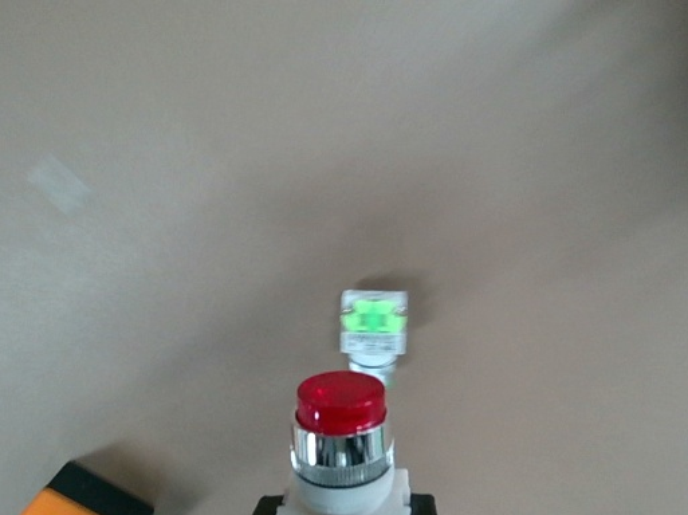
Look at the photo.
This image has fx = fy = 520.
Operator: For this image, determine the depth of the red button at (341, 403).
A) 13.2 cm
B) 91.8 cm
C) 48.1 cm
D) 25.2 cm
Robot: A
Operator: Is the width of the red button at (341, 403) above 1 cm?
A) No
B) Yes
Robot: B
